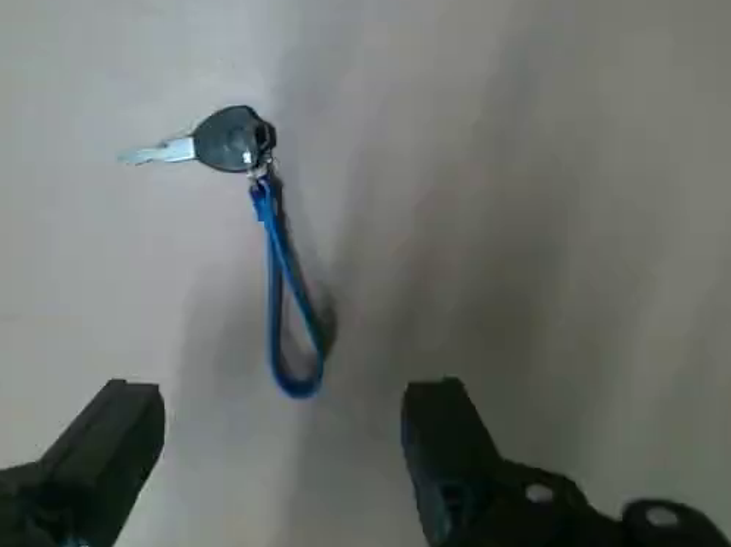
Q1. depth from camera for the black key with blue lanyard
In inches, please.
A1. 8.9

